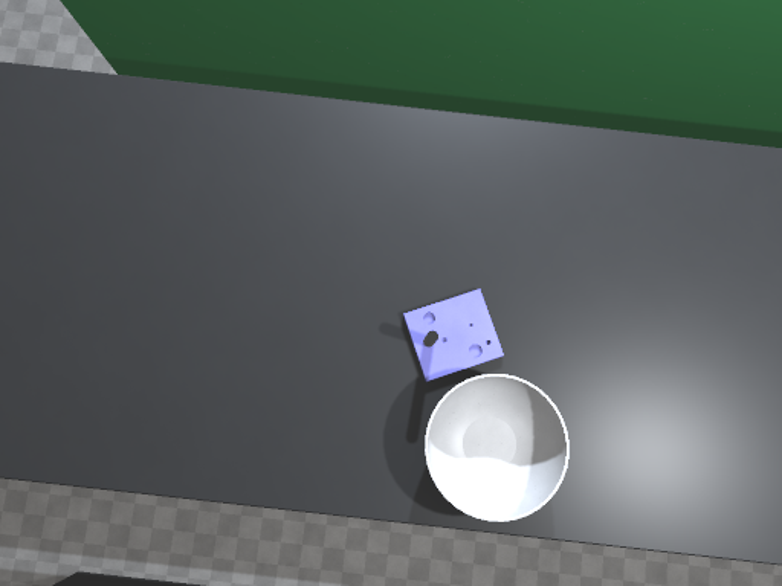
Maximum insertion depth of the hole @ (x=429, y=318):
0.004 meters
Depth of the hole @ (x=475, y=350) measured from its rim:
0.004 meters
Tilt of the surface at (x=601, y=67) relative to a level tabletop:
90°
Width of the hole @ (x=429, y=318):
0.015 meters
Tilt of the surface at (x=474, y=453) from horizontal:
0°
